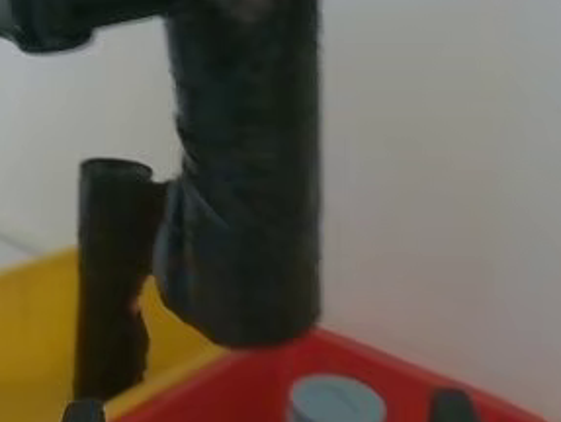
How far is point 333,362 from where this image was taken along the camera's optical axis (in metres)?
0.49

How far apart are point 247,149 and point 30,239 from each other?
535mm

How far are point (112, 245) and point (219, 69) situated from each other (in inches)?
9.44

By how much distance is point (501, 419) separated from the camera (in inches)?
17.39

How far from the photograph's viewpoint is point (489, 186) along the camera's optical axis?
0.50 metres

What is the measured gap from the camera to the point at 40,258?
54.8cm

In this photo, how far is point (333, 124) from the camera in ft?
1.80

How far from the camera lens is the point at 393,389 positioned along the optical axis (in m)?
0.47

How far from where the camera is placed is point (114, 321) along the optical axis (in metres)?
0.48

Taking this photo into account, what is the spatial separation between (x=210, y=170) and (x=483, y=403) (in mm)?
260

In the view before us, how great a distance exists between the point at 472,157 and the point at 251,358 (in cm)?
19.1

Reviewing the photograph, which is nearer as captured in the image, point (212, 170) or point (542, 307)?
point (212, 170)

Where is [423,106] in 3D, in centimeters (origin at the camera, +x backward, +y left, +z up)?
(-51.2, -9.2, 6.8)

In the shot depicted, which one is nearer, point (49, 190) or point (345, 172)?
point (345, 172)

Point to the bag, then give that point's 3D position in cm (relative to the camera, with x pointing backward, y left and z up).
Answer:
[241,127], at (-25.9, 1.3, 2.8)

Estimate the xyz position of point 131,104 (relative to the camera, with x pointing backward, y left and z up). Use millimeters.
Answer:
(-628, 122, 87)

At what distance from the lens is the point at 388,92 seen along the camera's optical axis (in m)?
0.52
